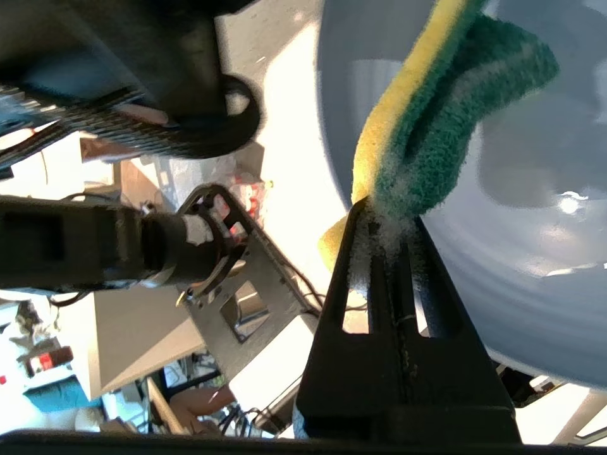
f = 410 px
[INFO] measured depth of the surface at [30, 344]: 147.7 cm.
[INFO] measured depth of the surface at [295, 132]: 36.0 cm.
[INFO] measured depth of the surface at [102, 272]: 37.9 cm.
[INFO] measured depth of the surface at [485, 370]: 7.5 cm.
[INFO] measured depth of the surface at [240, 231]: 50.8 cm.
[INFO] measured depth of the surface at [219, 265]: 49.9 cm.
